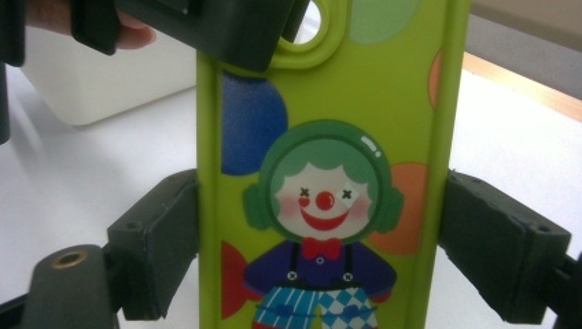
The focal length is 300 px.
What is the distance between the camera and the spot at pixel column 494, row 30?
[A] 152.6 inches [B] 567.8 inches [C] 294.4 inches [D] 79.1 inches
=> [D] 79.1 inches
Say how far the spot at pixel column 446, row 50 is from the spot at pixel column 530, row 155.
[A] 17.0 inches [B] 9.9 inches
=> [B] 9.9 inches
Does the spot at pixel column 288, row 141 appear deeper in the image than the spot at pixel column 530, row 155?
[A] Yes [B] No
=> [B] No
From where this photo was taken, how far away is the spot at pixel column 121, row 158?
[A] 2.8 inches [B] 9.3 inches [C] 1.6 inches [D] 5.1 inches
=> [B] 9.3 inches
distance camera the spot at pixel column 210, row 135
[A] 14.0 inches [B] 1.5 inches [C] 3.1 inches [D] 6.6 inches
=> [C] 3.1 inches
